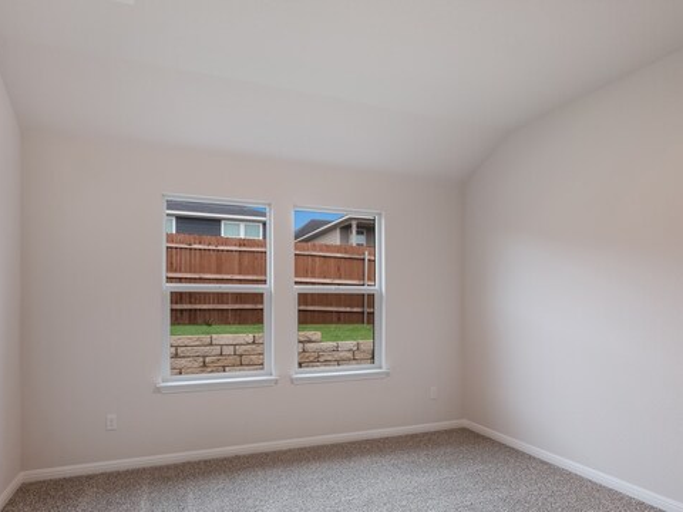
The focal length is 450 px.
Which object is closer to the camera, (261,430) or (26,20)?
(26,20)

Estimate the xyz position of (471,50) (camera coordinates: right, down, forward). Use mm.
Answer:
(763, -1222, 2755)

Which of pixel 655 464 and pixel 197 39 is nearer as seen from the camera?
pixel 197 39

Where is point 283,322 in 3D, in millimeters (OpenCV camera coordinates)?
(-483, 545, 3666)

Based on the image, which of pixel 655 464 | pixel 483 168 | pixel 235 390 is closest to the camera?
pixel 655 464

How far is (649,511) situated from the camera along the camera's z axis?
9.18 ft

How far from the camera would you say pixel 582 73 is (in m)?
3.07

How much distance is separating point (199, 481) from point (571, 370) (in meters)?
2.72

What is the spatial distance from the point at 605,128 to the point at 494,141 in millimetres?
943

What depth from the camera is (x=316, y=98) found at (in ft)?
10.5

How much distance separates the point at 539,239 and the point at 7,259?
12.3ft

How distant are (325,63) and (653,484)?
3232mm

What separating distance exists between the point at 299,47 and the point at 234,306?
2.00 metres

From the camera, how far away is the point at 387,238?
4130mm

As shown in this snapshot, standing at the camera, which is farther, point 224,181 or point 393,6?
point 224,181

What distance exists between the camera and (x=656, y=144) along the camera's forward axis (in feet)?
9.70

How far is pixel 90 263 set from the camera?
9.86 ft

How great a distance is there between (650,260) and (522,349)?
46.7 inches

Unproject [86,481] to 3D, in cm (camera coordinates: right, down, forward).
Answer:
(-169, 149, 282)

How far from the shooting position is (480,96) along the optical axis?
333 centimetres

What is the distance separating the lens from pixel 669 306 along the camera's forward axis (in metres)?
2.87

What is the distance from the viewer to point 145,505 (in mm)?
2570

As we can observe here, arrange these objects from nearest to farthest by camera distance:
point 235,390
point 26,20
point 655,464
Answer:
point 26,20 → point 655,464 → point 235,390
